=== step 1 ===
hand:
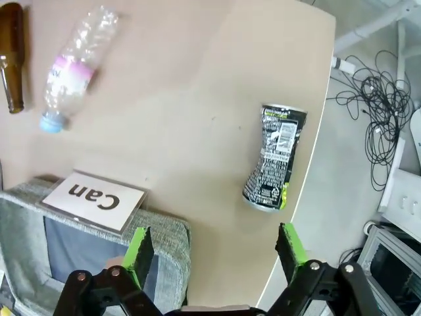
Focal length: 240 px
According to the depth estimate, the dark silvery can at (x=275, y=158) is 24.3 centimeters from the camera.
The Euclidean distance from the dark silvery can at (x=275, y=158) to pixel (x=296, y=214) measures 106.7 centimeters.
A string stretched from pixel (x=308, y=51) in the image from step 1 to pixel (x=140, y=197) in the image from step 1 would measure 27.8 centimeters.
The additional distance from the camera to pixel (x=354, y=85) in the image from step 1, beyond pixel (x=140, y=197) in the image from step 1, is 78.5 centimeters.
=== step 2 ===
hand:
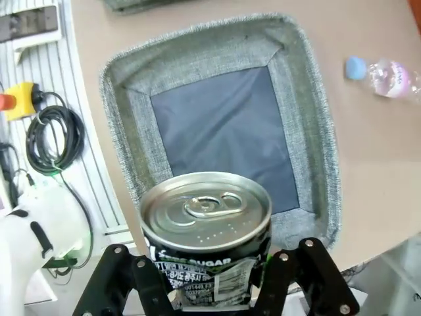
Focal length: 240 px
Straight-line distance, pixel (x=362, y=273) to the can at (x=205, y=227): 184.6 centimeters.
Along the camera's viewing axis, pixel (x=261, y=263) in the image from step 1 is 30.5 centimeters out.
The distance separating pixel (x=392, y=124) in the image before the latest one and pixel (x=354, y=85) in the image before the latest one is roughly 36.2 centimeters.
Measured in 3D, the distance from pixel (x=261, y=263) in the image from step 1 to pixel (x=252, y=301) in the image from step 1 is 7.6 centimeters.
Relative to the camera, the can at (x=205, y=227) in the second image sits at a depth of 9.7 centimeters.
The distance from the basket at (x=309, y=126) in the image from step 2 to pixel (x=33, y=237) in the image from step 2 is 46.0 centimeters.
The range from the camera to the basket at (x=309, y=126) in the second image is 28.7 centimeters.
